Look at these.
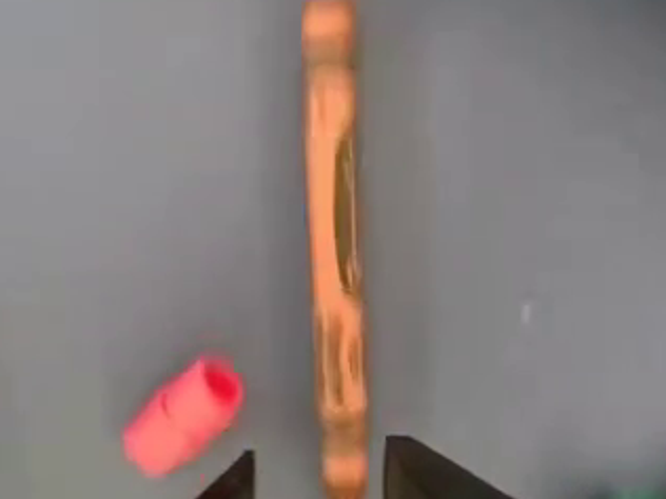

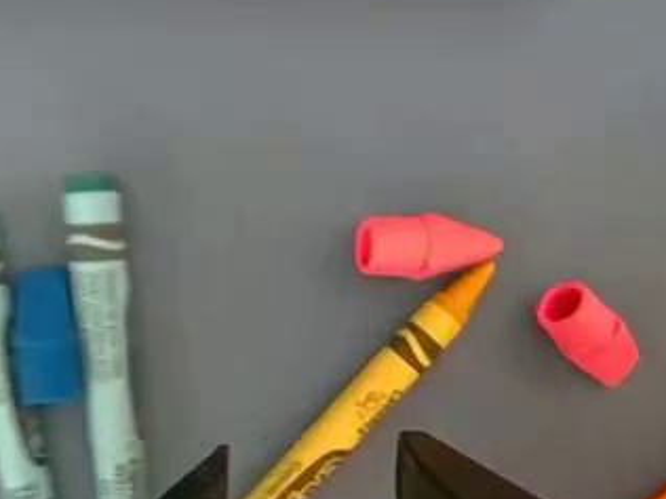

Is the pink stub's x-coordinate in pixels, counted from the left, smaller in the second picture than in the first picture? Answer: no
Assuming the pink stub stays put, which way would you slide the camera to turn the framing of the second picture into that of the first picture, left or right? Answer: right
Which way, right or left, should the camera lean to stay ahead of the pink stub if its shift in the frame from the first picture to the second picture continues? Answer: right
